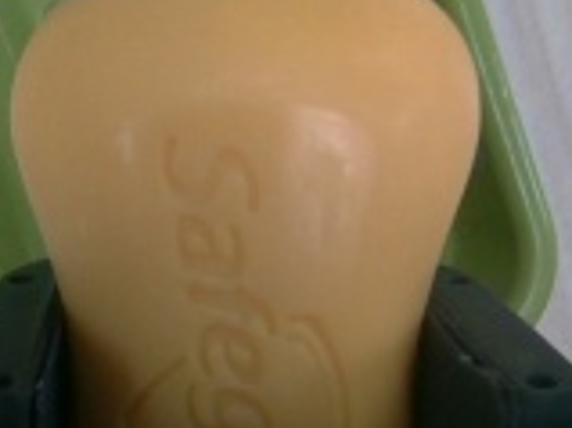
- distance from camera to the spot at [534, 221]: 136mm
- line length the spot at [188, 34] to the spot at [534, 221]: 87mm
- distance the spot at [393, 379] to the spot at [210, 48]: 35mm
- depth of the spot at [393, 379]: 76mm
